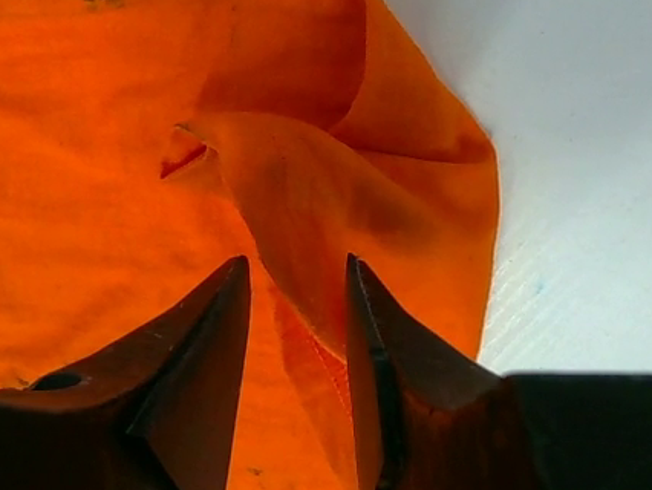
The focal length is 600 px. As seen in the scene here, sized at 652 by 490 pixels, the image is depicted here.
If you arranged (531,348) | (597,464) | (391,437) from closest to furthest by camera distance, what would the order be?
(597,464), (391,437), (531,348)

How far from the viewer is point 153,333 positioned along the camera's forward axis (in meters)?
0.098

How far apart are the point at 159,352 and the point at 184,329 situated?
1.0cm

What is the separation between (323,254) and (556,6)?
8.6 cm

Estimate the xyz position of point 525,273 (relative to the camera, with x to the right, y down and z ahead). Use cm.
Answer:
(6.1, 0.8, 18.6)

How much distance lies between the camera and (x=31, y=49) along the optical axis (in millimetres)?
151

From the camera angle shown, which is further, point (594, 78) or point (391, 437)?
point (594, 78)

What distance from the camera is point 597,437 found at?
33 millimetres

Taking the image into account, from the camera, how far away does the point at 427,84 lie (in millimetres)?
151

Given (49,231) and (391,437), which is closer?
(391,437)

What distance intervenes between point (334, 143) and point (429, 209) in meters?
0.033

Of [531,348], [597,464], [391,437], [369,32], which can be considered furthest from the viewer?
[531,348]

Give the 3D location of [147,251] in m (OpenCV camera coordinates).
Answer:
(-0.054, 0.002, 0.183)

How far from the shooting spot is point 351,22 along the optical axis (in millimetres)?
145

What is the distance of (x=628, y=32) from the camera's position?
0.488 feet

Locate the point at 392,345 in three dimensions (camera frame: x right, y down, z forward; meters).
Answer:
(0.010, 0.015, 0.094)

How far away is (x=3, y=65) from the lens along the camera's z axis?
0.505 feet

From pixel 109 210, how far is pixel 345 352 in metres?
0.080

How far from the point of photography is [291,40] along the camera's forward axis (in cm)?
14.8

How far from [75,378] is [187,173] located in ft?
0.319

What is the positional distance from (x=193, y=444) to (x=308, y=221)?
0.073 metres

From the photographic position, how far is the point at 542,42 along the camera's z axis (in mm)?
150

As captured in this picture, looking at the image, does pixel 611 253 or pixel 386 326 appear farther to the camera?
pixel 611 253
